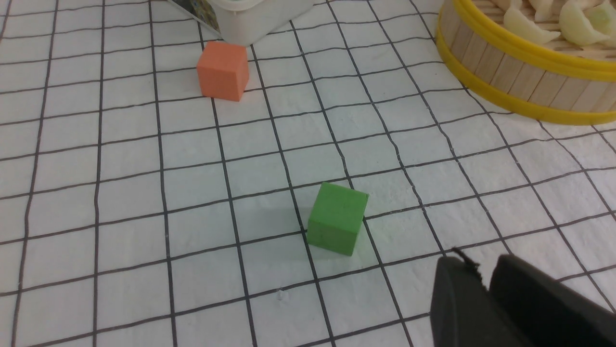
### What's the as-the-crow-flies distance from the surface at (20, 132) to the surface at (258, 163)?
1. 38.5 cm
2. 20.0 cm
2. 20.0 cm

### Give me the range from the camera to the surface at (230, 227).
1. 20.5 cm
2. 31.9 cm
2. 31.9 cm

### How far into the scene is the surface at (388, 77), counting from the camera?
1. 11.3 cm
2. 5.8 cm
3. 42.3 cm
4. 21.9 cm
3. 42.3 cm

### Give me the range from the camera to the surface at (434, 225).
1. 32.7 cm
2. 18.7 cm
1. 32.7 cm

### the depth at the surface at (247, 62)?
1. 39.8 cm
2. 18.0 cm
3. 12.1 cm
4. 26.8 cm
1. 39.8 cm

